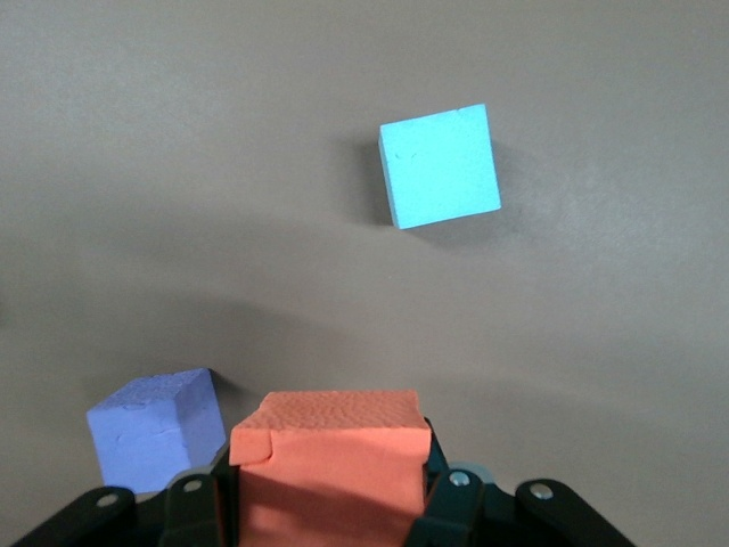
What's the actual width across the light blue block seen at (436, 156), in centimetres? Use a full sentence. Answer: The real width of the light blue block seen at (436, 156) is roughly 6.1 centimetres.
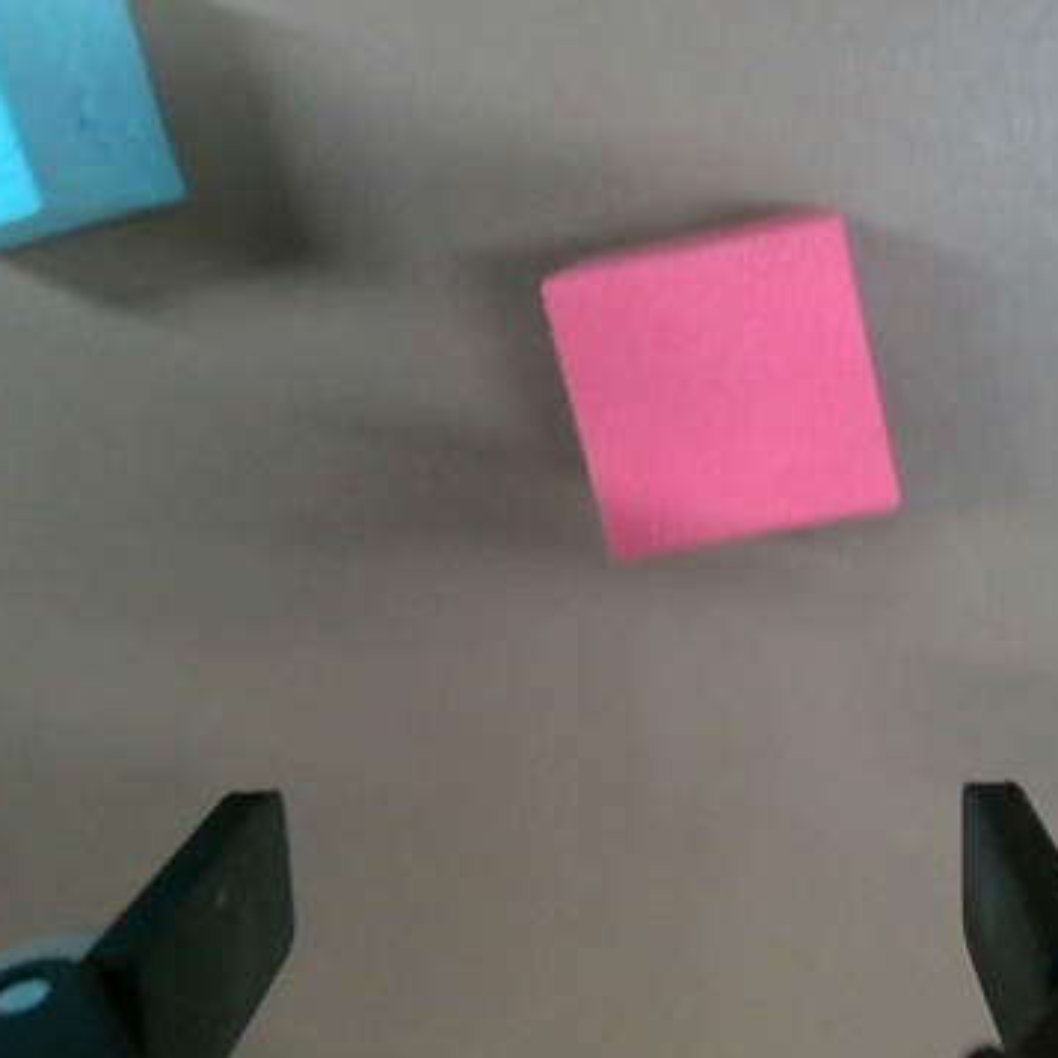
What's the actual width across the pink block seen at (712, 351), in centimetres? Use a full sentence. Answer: The real width of the pink block seen at (712, 351) is roughly 5.9 centimetres.
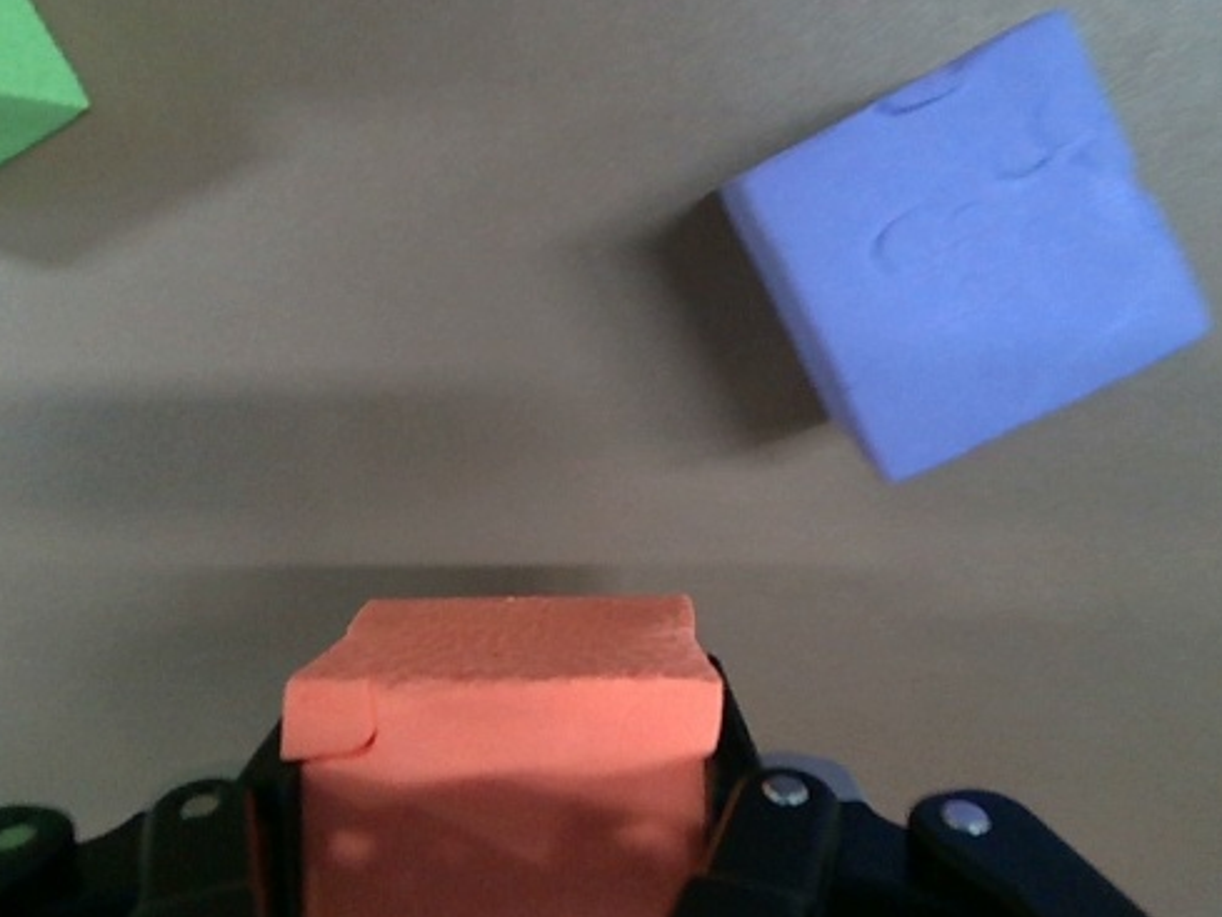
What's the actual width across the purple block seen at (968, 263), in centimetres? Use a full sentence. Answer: The real width of the purple block seen at (968, 263) is roughly 6.0 centimetres.
